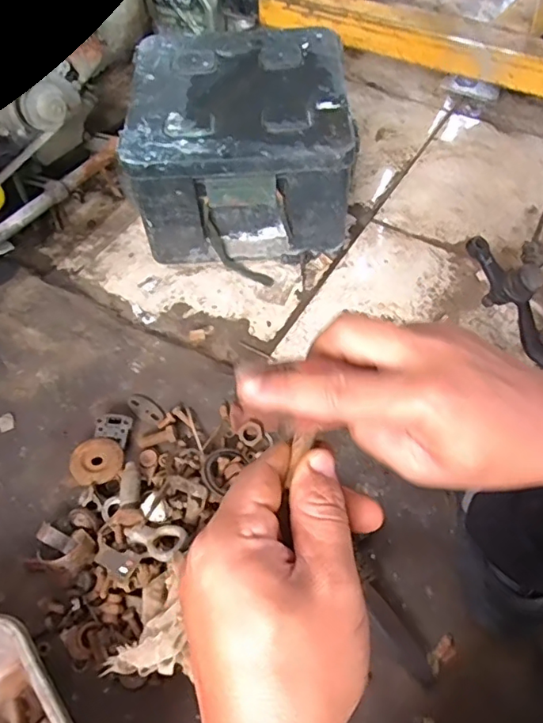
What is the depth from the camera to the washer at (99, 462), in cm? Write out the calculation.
Opposite edges: (69, 462), (124, 462)
Actual size across the line of sight ~ 7.8 cm
Size in the image = 124 - 69 = 55 px
Focal length ~ 530 px
Depth = focal length * actual size / size in the image = 530 * 7.8 / 55 = 75.2 cm
